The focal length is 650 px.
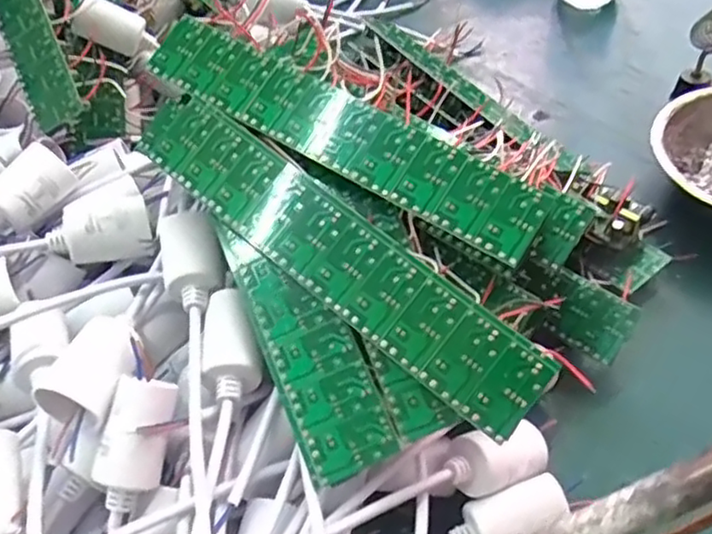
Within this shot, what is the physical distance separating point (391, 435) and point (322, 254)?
3.18 inches

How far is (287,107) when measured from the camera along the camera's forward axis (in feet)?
0.999

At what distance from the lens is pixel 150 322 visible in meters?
0.326

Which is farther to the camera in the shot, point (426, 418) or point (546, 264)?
point (546, 264)

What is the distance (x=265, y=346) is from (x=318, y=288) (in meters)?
0.036

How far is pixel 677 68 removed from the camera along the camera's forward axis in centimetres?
51.5

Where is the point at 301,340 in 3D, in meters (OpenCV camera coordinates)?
(-0.024, 0.032, 0.283)

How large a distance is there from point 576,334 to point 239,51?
0.227 m

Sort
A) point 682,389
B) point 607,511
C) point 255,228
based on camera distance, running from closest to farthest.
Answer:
1. point 607,511
2. point 255,228
3. point 682,389

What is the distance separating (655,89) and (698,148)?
9.1 centimetres

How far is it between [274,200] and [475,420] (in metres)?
0.128

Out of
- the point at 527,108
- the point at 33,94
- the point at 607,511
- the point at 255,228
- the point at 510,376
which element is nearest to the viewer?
the point at 607,511

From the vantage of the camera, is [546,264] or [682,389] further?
[682,389]

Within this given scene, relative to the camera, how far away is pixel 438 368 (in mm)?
259

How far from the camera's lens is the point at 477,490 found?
0.301 metres

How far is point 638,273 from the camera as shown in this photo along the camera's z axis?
38.8 centimetres

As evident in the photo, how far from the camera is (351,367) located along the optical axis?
10.88 inches

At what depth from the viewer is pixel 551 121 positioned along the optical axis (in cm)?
50.7

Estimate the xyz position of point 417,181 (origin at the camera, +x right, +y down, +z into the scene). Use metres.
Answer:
(0.027, -0.038, 0.284)

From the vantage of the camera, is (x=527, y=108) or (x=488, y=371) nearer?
(x=488, y=371)

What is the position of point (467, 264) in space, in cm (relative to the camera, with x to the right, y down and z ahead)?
(5.2, -0.1, 30.2)

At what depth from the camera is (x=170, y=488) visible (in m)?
0.278

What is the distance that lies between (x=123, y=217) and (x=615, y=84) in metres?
0.395
